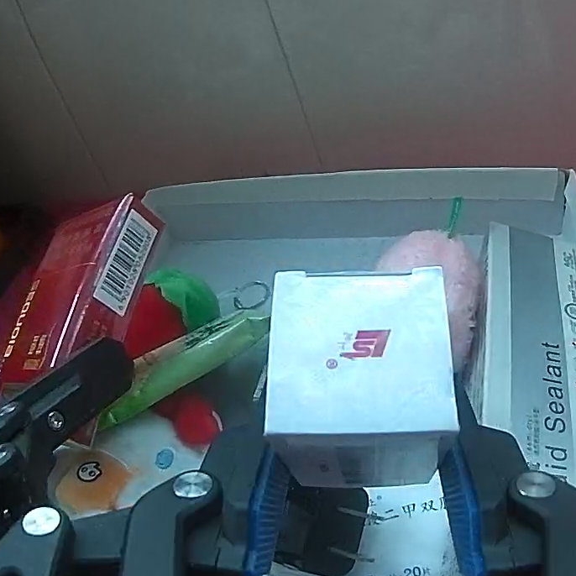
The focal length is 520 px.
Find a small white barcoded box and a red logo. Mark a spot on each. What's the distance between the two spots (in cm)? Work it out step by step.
Small white barcoded box: pixel (362, 409), depth: about 8.5 cm
Red logo: pixel (367, 344), depth: about 9.1 cm
Offset across the image: about 1.0 cm
Depth offset = 9.1 - 8.5 = 0.6 cm
Total distance = sqrt(offset across the image^2 + depth offset^2) = sqrt(1.0^2 + 0.6^2) = 1.2 cm
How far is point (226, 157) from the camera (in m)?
0.352
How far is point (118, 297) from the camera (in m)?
0.154
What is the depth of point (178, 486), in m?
0.079
